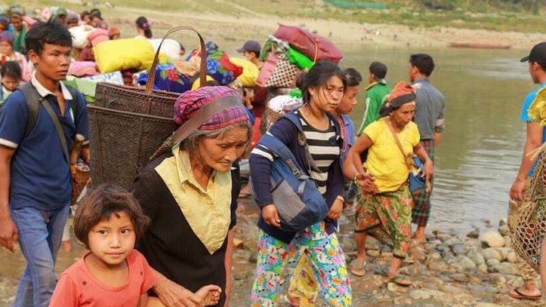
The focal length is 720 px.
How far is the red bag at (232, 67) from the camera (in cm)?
775.8
